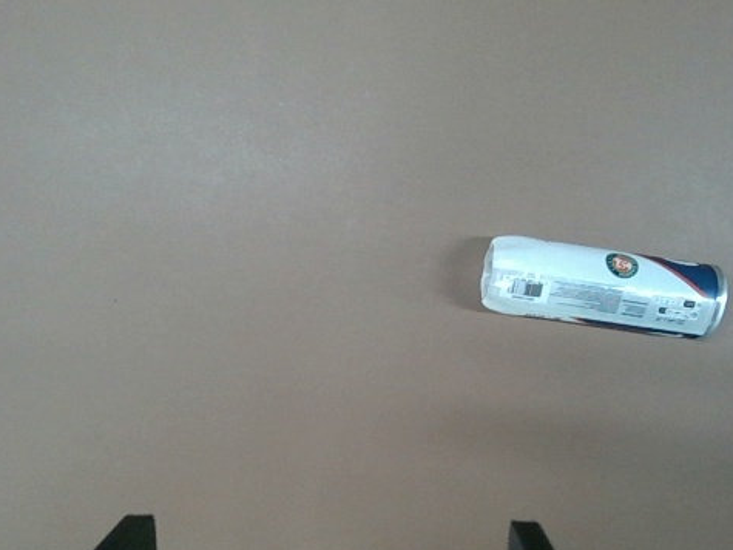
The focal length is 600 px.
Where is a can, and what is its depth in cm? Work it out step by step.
Position in the image: (539, 278)
Opposite edges: (483, 271), (724, 304)
Size in pixels = sqrt((724 - 483)^2 + (304 - 271)^2) = 243 px
Physical size ≈ 22.1 cm
Distance from the camera = focal length * physical size / size in pixels = 600 * 22.1 / 243 = 54.6 cm
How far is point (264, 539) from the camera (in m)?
0.678
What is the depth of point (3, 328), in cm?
65.4
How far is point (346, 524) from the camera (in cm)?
67.0
